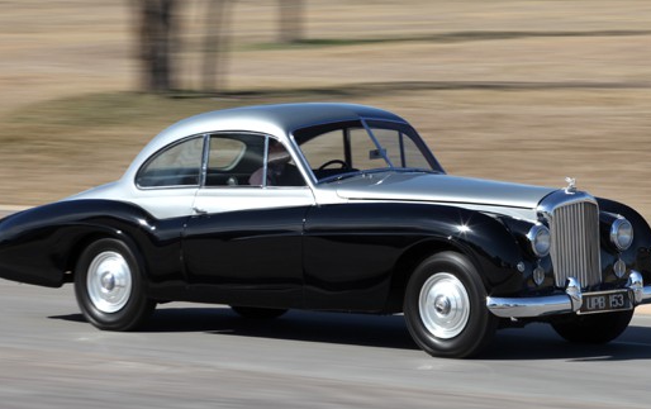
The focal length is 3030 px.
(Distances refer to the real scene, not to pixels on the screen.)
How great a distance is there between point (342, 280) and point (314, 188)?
0.75 m

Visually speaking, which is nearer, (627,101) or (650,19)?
(627,101)

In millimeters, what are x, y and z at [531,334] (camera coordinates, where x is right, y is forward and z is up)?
(1448, 21344, -918)

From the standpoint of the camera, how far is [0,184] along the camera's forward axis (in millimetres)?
39817

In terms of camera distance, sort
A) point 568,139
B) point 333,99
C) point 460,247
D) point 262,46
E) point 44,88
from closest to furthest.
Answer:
point 460,247 → point 568,139 → point 333,99 → point 44,88 → point 262,46

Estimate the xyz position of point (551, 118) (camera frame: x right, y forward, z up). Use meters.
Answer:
(3.24, 43.43, 1.23)

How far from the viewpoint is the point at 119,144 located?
43.5 m

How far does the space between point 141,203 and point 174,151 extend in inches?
18.8

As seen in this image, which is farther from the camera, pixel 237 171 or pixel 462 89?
pixel 462 89

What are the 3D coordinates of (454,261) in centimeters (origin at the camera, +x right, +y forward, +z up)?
(77, 1823, -34)

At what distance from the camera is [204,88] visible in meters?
51.9

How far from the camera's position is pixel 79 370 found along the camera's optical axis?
1822cm

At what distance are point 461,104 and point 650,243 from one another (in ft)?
86.7

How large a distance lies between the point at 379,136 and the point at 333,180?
994mm

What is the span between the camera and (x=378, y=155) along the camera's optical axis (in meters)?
20.6

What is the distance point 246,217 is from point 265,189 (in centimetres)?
23

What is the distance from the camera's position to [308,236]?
63.5ft

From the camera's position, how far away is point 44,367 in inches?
727

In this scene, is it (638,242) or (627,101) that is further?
(627,101)

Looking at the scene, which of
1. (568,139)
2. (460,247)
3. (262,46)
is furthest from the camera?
(262,46)

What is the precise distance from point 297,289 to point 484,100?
27907 millimetres

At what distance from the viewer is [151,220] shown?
68.2 ft

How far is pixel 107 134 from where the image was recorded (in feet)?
148
